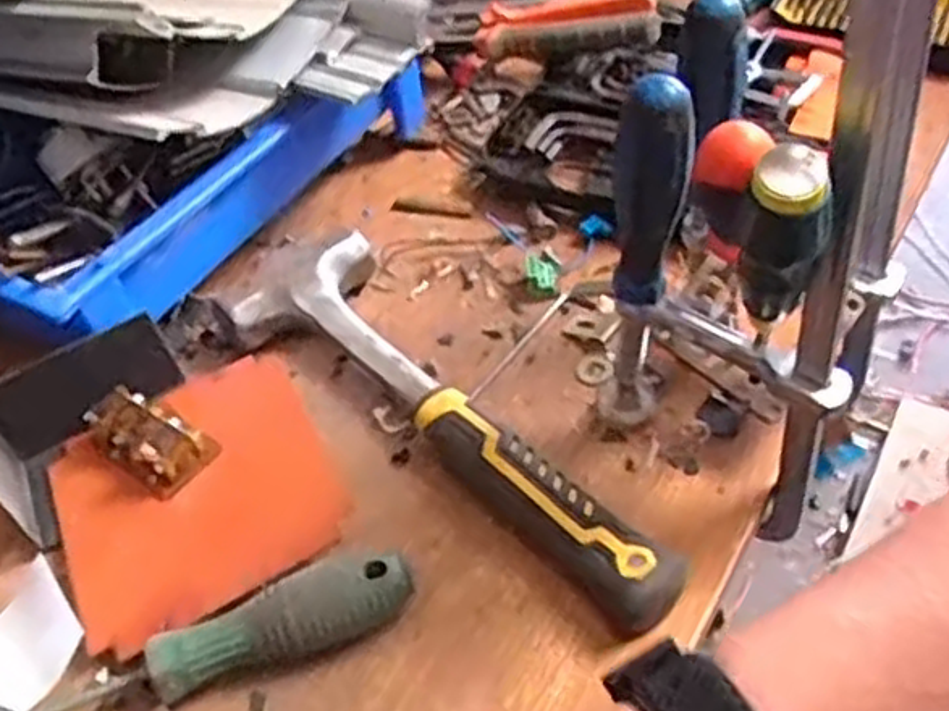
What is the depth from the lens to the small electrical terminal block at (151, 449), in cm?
50.8
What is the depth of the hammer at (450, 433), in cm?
51.3
